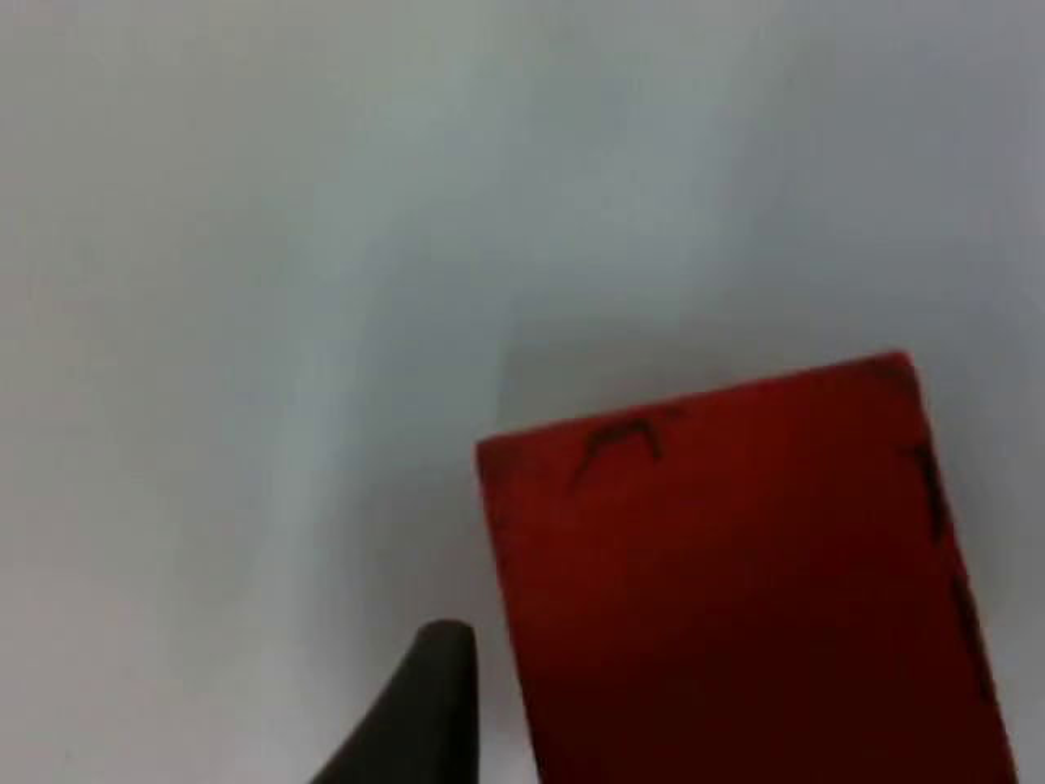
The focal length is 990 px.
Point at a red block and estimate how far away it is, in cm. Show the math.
Location: (735, 590)
Edge pixels: (516, 659), (963, 565)
Size in pixels = √((963 - 516)² + (659 - 565)²) = 457 px
Real size ≈ 4.7 cm
Distance = focal length × real size / size in pixels = 990 × 4.7 / 457 = 10.2 cm
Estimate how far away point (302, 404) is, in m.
0.157
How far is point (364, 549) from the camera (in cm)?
15.5
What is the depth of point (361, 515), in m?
0.156
